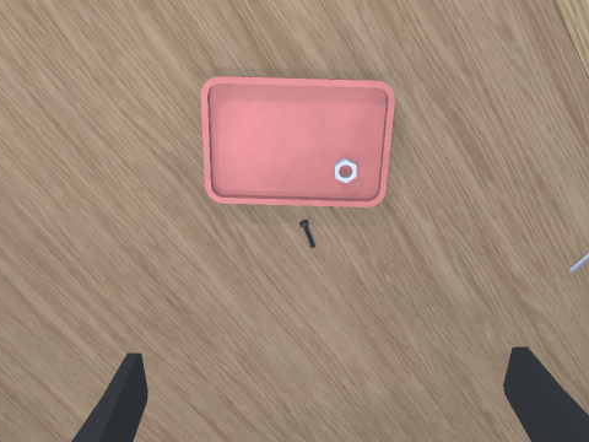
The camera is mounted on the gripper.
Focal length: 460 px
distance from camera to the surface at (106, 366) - 0.43 metres
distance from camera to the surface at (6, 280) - 0.40 metres
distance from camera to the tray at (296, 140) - 0.35 metres
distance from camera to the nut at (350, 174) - 0.35 metres
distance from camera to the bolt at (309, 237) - 0.37 metres
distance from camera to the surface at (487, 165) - 0.35 metres
